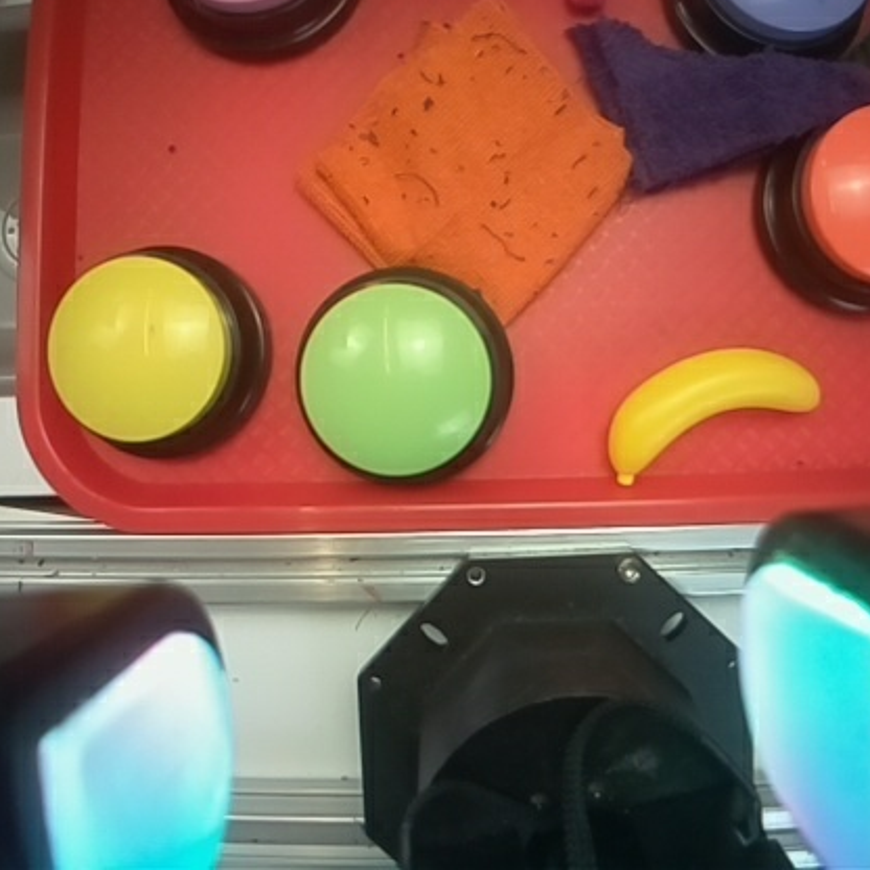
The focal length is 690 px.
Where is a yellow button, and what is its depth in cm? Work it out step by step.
Pixel: (136, 346)
Endpoints: (140, 256), (140, 442)
Span in the image = 442 − 256 = 186 px
Physical span ≈ 7.0 cm
Distance = focal length × physical span ÷ span in the image = 690 × 7.0 ÷ 186 = 26.0 cm
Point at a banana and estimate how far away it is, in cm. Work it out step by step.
Pixel: (699, 387)
Endpoints: (610, 440), (798, 364)
Span in the image = √((798 − 610)² + (440 − 364)²) = 203 px
Physical span ≈ 8.0 cm
Distance = focal length × physical span ÷ span in the image = 690 × 8.0 ÷ 203 = 27.2 cm
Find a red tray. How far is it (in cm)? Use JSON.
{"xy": [164, 143], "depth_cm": 28.8}
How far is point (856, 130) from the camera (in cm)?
25.7
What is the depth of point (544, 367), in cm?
28.4
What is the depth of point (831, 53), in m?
0.276
